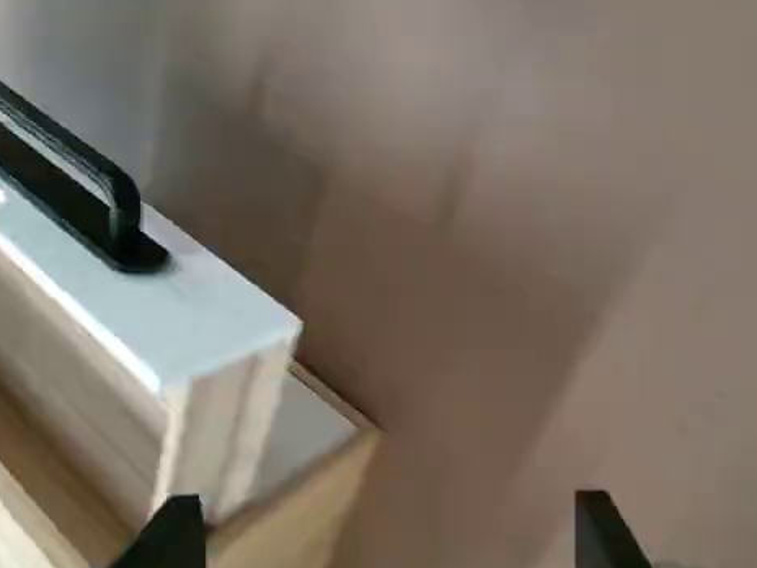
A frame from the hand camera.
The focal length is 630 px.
Operator: Does the hand have to go higher or lower in its camera image to point at the black drawer handle seen at (46, 185)?
Robot: up
Operator: Relative to my gripper, is the black drawer handle seen at (46, 185) on the left or the right?
Robot: left
Operator: Along the gripper's pointing direction, how far is the fingertip plane from the black drawer handle seen at (46, 185)?
Robot: about 0.172m
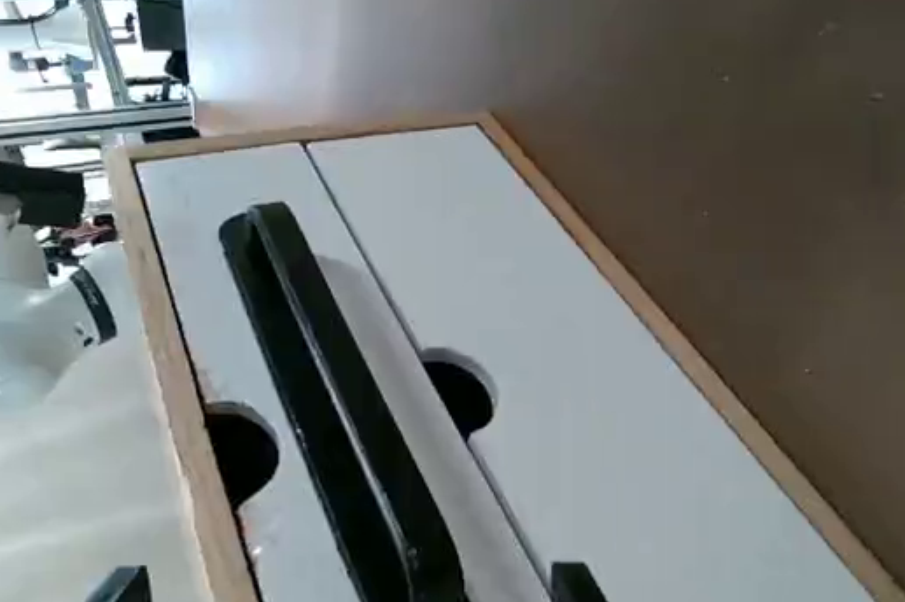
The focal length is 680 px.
Operator: Does the hand have to go higher or lower in its camera image to point at the drawer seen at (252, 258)?
Robot: up
Operator: Relative to my gripper, is the drawer on the left or the right?
Robot: left
Operator: Along the gripper's pointing direction, how far is the fingertip plane from the drawer?
Robot: about 0.118m
